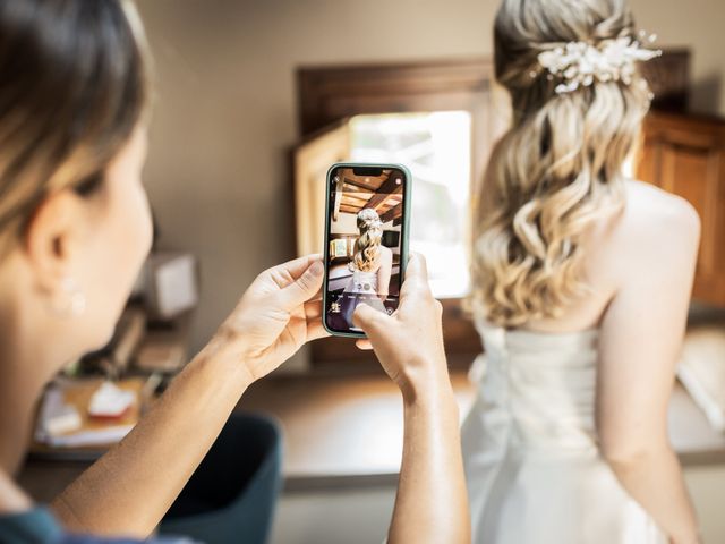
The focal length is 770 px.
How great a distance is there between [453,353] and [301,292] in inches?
82.5

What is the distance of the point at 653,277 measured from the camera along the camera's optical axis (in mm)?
1227

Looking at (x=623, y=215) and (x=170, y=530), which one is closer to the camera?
(x=623, y=215)

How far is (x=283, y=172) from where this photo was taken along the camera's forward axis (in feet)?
8.97

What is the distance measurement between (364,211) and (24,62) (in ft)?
1.57

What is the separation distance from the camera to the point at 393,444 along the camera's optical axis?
94.3 inches

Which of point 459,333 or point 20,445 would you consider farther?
point 459,333

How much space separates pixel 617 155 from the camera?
1.30 meters

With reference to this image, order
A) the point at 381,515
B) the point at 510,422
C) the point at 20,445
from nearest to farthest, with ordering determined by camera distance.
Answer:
the point at 20,445, the point at 510,422, the point at 381,515

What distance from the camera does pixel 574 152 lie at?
1271 millimetres

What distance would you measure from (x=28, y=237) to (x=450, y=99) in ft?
7.63

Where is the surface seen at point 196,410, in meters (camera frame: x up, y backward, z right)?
(-0.15, -0.85, -0.18)

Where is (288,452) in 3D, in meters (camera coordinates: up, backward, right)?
(-0.56, -2.38, -0.23)

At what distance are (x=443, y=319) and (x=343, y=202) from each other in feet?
6.42

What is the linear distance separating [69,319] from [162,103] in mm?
2247

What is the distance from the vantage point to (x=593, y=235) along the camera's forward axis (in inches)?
50.2

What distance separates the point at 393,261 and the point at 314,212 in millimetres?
1619

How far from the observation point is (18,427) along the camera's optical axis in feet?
1.76

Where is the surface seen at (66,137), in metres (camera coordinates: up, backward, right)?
(0.08, -0.47, -0.18)

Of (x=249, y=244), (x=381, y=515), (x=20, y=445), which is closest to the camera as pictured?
(x=20, y=445)

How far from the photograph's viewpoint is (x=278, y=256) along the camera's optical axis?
2.81m

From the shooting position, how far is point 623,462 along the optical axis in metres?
1.30
